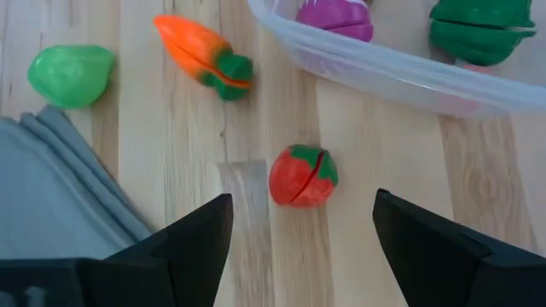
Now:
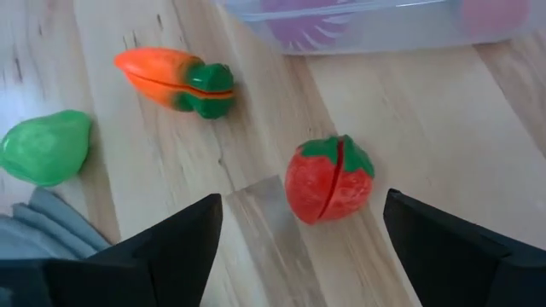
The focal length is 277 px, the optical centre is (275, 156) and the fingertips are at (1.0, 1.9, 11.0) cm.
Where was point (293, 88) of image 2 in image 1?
[298, 95]
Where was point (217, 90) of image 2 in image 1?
[239, 79]
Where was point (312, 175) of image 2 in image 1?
[294, 171]
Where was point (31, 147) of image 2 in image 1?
[60, 72]
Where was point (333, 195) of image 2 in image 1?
[304, 191]
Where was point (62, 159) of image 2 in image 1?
[82, 89]
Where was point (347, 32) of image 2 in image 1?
[353, 73]
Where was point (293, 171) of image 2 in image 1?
[280, 164]
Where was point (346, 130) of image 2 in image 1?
[328, 142]
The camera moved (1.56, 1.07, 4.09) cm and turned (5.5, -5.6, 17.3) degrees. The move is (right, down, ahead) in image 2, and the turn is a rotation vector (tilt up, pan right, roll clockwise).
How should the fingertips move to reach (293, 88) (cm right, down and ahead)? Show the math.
In image 1: (298, 95)
Lens distortion: small
Without the rotation = (298, 95) rotated by (-5.5, 5.6, -17.3) degrees = (309, 114)
Parallax in y = 114 - 88 = 26 px
Pixels from centre = 114 - 156 = -42 px
Depth = (focal length * move down - pixels from centre * move ahead) / parallax = (277 * 1.07 - (-42) * 4.09) / 26 = (296.39 - (-171.78)) / 26 = 468.17 / 26 = 18.0 cm
Right of the camera = (x - centre x) * depth / focal length = (293 - 275) * 18.0 / 277 = 1.2 cm
Down from the camera = (y - centre y) * depth / focal length = (88 - 156) * 18.0 / 277 = -4.4 cm
From the fingertips = (right, down, depth) - fingertips = (1.2, -4.4, 18.0) - (1.0, 1.9, 11.0) = (0.2, -6.3, 7.0) cm
Would the fingertips close on that exact spot? no
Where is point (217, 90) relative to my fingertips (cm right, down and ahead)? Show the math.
In image 1: (239, 79)
Lens distortion: small
Without the rotation = (239, 79) rotated by (-5.5, 5.6, -17.3) degrees = (250, 117)
Parallax in x = 250 - 217 = 33 px
Pixels from centre = 250 - 275 = -25 px
Depth = (focal length * move right - pixels from centre * move ahead) / parallax = (277 * 1.56 - (-25) * 4.09) / 33 = (432.12 - (-102.25)) / 33 = 534.37 / 33 = 16.2 cm
Right of the camera = (x - centre x) * depth / focal length = (217 - 275) * 16.2 / 277 = -3.4 cm
Down from the camera = (y - centre y) * depth / focal length = (90 - 156) * 16.2 / 277 = -3.9 cm
From the fingertips = (right, down, depth) - fingertips = (-3.4, -3.9, 16.2) - (1.0, 1.9, 11.0) = (-4.4, -5.8, 5.2) cm
Would the fingertips close on that exact spot? no
